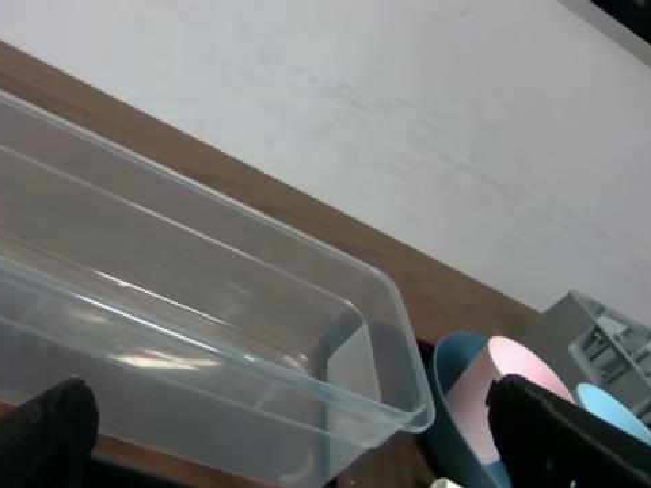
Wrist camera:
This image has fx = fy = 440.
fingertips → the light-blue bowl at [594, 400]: 0.386 m.
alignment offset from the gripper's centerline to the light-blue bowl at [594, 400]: 0.256 m right, then 0.206 m down.
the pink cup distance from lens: 0.329 m.
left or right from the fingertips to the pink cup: Right.
